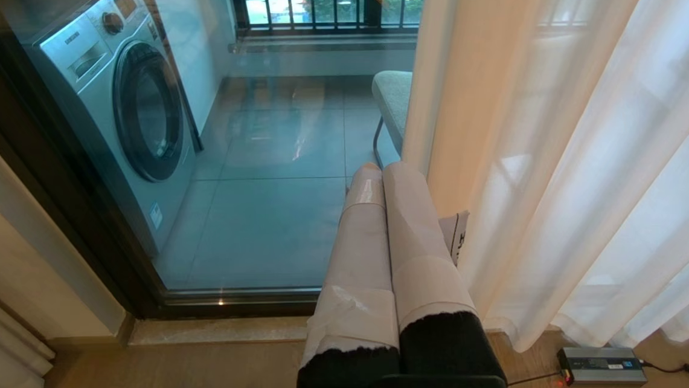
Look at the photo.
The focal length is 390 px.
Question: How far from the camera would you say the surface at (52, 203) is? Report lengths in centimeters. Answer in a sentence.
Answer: Measured from the camera, the surface at (52, 203) is 91.8 centimetres away.

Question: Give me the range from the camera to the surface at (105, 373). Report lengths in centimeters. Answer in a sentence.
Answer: The surface at (105, 373) has a depth from the camera of 119.6 centimetres.

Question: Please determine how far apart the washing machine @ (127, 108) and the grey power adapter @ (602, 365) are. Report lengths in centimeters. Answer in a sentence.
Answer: A straight line from the washing machine @ (127, 108) to the grey power adapter @ (602, 365) would be 145.7 centimetres long.

